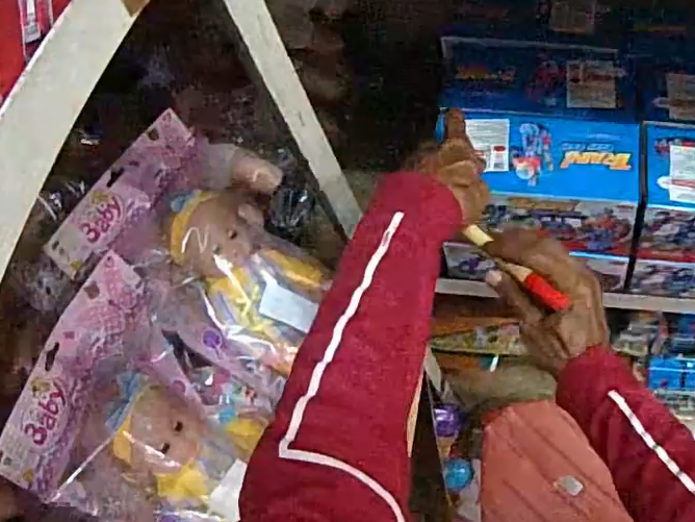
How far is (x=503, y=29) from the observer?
67.8cm

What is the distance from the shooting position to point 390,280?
0.40m

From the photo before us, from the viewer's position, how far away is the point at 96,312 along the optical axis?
581 millimetres

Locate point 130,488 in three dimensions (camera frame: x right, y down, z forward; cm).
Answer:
(-22.2, 21.6, 57.8)

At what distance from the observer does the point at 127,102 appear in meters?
0.80

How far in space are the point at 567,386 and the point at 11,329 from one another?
22.73 inches

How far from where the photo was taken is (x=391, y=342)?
14.95 inches

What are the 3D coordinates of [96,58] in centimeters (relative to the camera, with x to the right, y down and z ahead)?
(-11.5, -8.8, 26.0)

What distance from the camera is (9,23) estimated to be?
0.712ft

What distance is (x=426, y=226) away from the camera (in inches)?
16.77

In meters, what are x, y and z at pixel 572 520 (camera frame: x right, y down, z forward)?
(0.297, 0.360, 0.790)

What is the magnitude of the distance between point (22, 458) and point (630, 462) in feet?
1.66

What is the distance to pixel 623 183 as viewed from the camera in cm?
55.4

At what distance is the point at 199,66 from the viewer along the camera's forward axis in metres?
0.83
